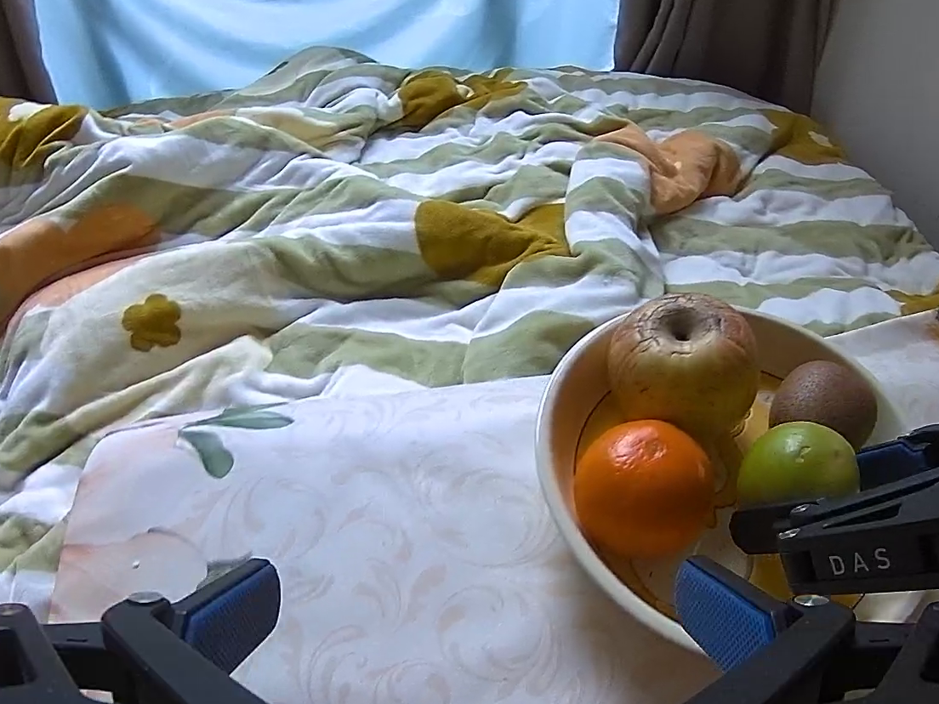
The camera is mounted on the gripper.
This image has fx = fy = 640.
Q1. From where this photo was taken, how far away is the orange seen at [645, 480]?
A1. 23.4 centimeters from the camera.

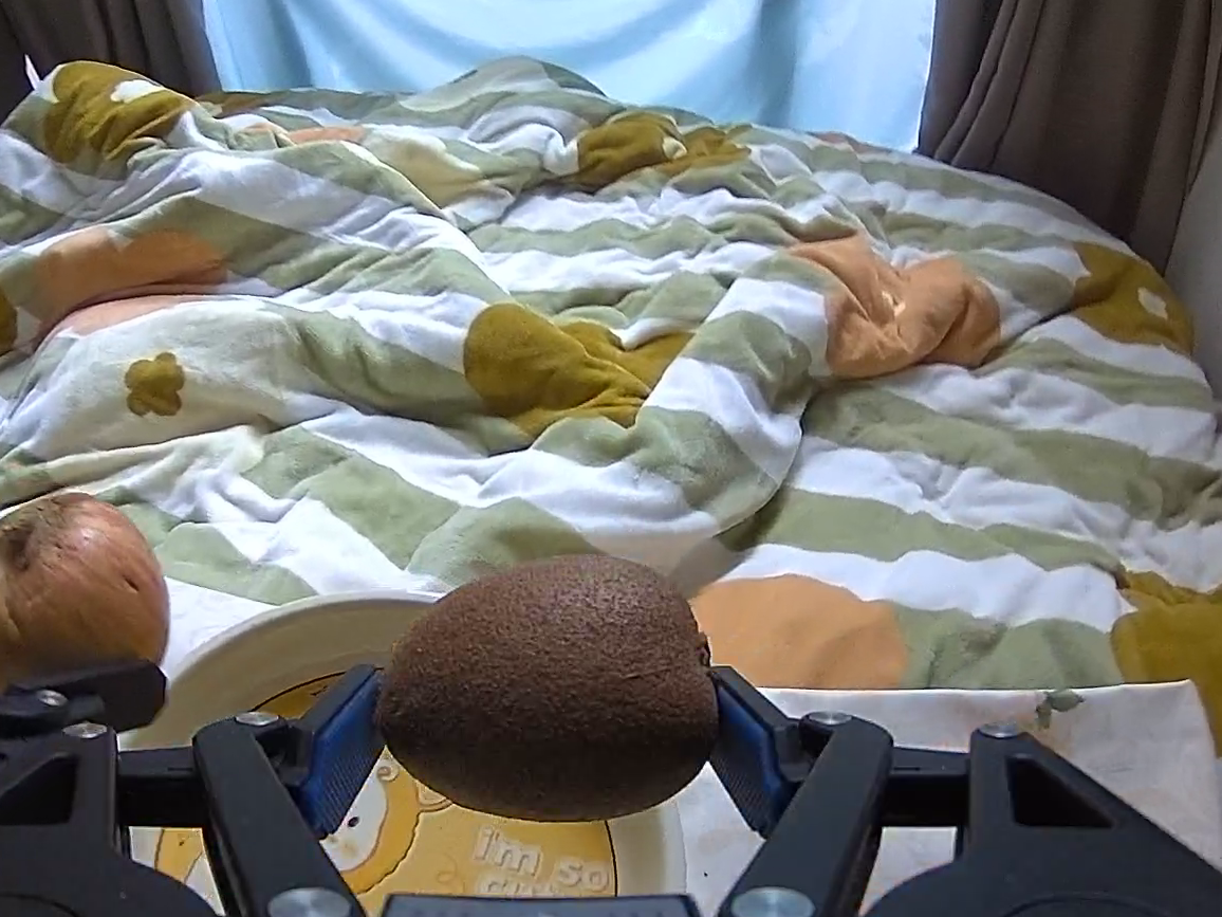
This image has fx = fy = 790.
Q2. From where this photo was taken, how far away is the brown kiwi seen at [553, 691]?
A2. 11.3 centimeters from the camera.

